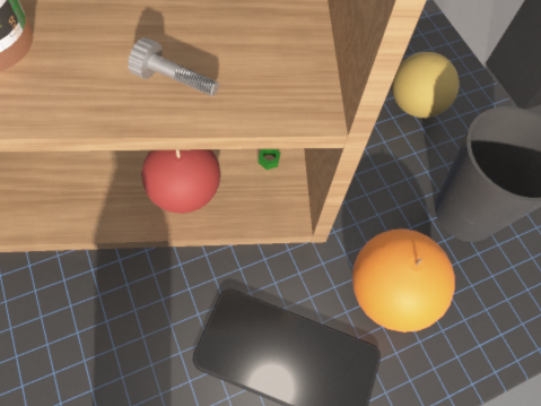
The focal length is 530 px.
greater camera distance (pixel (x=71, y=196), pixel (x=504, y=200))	Pixel (x=71, y=196).
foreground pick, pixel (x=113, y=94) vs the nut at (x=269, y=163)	Pixel (x=113, y=94).
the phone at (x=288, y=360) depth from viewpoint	17.0 in.
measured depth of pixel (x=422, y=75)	19.7 in.
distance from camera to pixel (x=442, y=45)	23.7 in.
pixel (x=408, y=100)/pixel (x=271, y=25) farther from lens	Pixel (x=408, y=100).
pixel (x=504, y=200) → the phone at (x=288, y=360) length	8.2 in.
